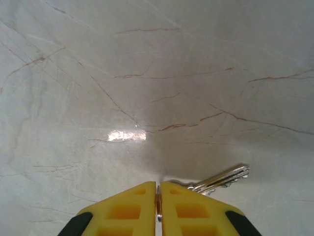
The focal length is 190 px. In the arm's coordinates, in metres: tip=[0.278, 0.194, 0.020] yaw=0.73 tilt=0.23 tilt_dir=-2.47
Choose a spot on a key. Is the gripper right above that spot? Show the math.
Key: at (223, 178)
Spot straight below the gripper: (161, 178)
Error right in the picture ≈ 0.030 m
Error up in the picture ≈ 0.007 m
Picture right, in the arm's axes = (cos(yaw), sin(yaw)) = (cos(0.73), sin(0.73)) = (0.745, 0.667)
Picture up, in the arm's axes = (-sin(yaw), cos(yaw)) = (-0.667, 0.745)
Move = error right × picture right + error up × picture up = 0.030 × (0.745, 0.667) + 0.007 × (-0.667, 0.745) = (0.018, 0.025) m
Target = tip + move = (0.278, 0.194) + (0.018, 0.025) = (0.296, 0.219) m
Distance to move = √(0.018² + 0.025²) = 0.031 m
Lined up (within 0.02 m)? 0.031 ≥ 0.02, so no
